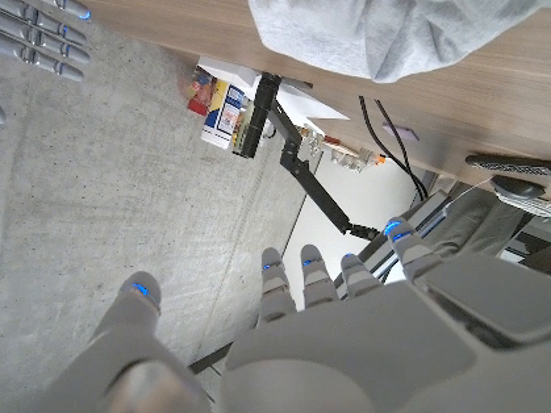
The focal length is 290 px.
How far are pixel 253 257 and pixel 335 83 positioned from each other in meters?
1.632

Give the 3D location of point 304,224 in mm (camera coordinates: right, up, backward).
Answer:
(239, -145, -2471)

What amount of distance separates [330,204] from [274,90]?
36.2 centimetres

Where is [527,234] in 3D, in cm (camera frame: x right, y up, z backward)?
(123.0, -13.3, -147.5)

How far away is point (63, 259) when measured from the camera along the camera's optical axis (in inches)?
37.84

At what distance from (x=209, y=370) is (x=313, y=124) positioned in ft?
5.297

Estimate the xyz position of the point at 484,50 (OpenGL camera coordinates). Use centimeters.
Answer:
(18.7, 12.8, -28.2)

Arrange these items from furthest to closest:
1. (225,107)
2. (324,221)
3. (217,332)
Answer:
1. (324,221)
2. (217,332)
3. (225,107)

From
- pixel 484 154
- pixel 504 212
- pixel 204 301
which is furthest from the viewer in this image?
pixel 204 301

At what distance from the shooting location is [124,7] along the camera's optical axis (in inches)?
23.64

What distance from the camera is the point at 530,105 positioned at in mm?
339

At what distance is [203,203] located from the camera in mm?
1444

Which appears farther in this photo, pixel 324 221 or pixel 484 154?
pixel 324 221

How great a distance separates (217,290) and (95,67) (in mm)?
1304

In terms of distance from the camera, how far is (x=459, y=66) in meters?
0.322

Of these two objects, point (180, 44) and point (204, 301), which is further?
point (204, 301)

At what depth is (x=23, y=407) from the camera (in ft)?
3.246

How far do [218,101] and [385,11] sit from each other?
933mm

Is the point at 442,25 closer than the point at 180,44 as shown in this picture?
Yes

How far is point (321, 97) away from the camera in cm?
73.4

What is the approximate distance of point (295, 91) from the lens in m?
0.798

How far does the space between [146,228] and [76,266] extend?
287 mm

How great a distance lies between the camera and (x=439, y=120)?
0.548 meters
